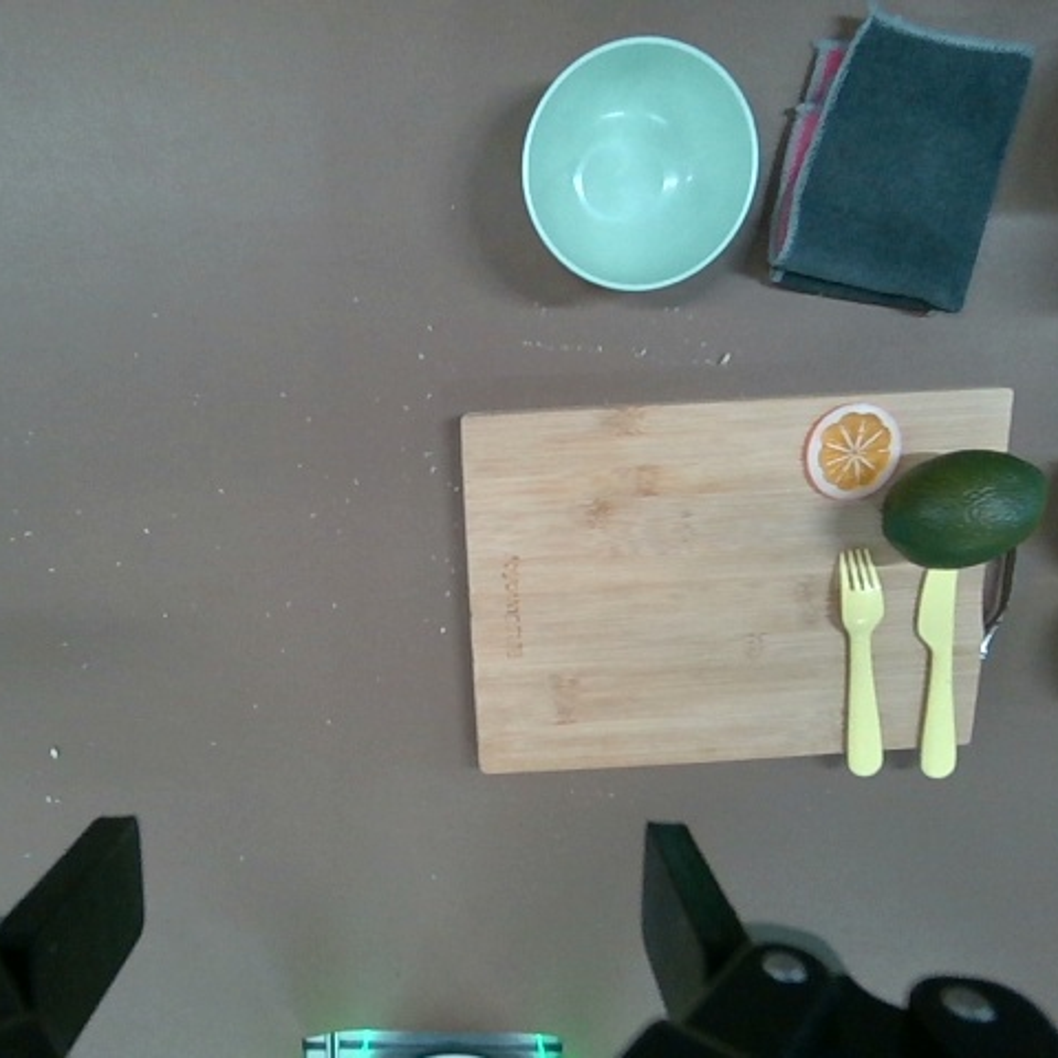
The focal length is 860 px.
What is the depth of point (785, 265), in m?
0.469
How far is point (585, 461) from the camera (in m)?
0.507
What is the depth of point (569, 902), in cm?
60.7
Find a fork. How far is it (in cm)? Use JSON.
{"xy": [860, 594], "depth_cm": 51.9}
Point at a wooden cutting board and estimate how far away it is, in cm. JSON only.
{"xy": [655, 545], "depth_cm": 52.1}
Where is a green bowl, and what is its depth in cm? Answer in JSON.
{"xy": [640, 164], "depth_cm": 46.4}
